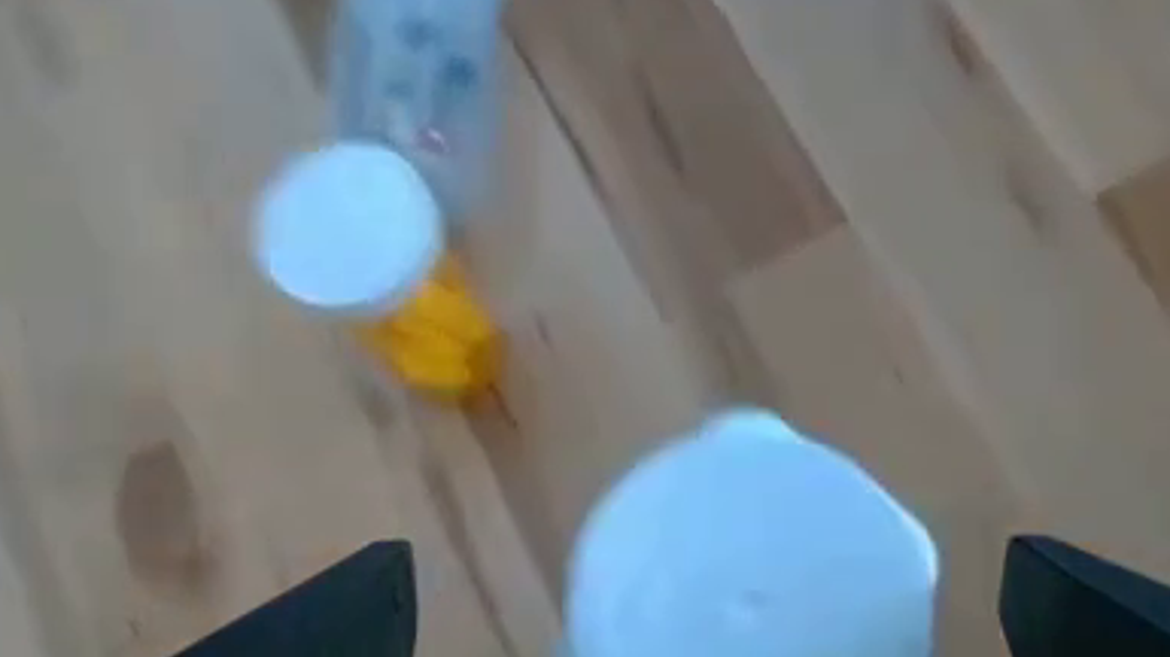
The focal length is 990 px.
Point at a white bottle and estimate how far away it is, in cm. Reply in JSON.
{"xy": [755, 564], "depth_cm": 10.3}
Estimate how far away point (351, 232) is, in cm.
14.3
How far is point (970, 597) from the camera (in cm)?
18.2
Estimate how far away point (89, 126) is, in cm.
22.3
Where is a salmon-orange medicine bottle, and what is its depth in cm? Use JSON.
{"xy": [351, 250], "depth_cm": 14.3}
